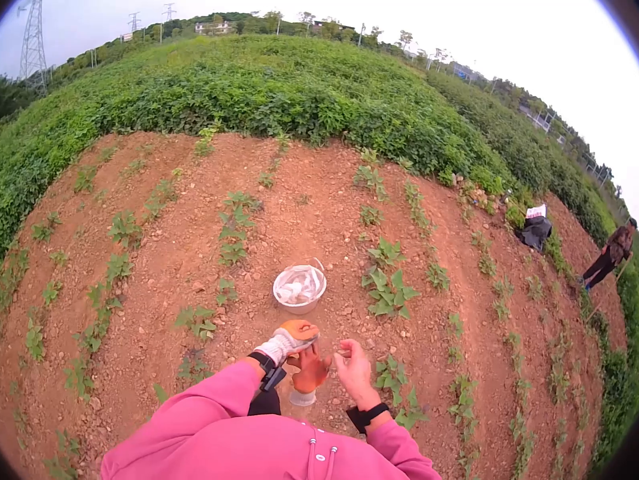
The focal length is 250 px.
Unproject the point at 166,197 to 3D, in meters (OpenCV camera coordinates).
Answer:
(-1.215, -0.336, 1.661)

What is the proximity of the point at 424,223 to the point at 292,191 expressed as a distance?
3.929ft

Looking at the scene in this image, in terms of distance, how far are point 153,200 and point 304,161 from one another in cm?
155.6

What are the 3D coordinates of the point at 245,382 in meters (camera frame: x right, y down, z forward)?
(-0.133, 0.263, 0.383)

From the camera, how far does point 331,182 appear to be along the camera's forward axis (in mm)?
2306

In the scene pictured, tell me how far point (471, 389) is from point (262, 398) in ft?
4.292

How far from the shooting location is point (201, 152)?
208.7 cm

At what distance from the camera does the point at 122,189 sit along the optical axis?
1672mm

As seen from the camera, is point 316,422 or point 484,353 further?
point 484,353

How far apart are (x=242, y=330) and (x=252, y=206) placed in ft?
3.081

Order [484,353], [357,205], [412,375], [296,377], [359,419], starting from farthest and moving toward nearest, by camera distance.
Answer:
1. [357,205]
2. [484,353]
3. [412,375]
4. [296,377]
5. [359,419]

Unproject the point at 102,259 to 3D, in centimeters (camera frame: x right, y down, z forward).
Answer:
(-155.1, 14.9, 123.7)

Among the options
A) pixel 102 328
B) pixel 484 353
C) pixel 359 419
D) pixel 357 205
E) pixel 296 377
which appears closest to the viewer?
pixel 359 419

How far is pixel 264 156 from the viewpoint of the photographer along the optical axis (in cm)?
231.9

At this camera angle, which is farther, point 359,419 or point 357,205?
point 357,205

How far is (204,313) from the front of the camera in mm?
1178

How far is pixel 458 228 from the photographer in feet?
7.449

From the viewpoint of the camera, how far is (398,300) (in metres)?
1.386

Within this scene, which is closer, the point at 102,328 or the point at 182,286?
the point at 102,328

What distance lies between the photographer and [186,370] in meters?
0.985

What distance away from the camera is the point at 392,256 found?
1.629 meters

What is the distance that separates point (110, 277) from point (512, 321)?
3194 mm

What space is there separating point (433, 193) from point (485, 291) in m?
1.436
